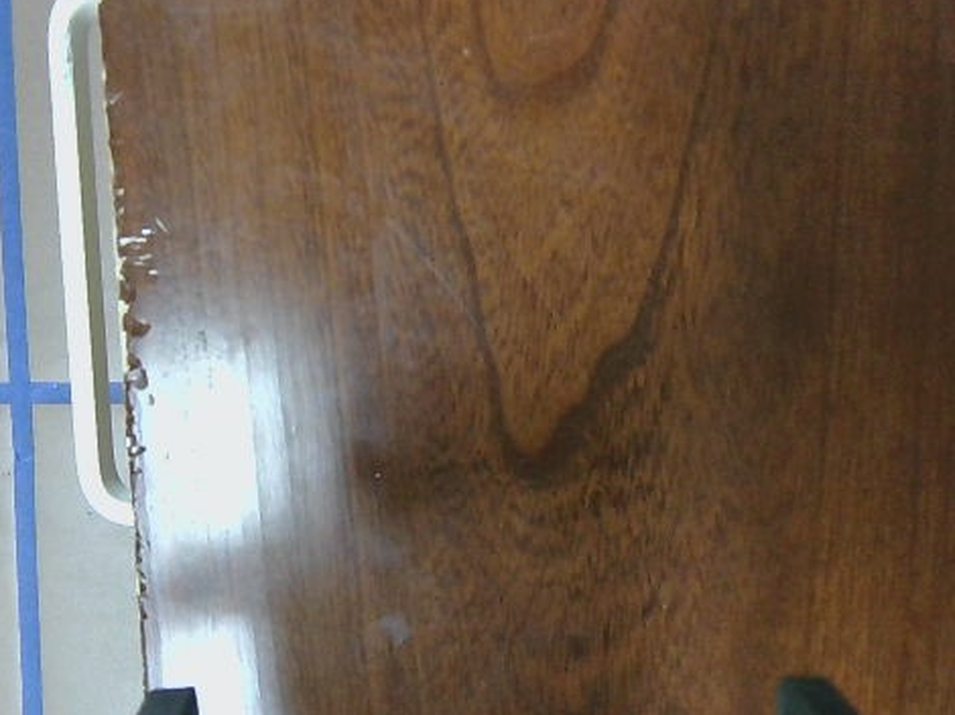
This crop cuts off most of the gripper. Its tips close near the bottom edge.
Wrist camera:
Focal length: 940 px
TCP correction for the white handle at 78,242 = 11.3 centimetres to the left / 8.0 centimetres up.
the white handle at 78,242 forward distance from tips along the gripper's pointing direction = 13.5 centimetres.
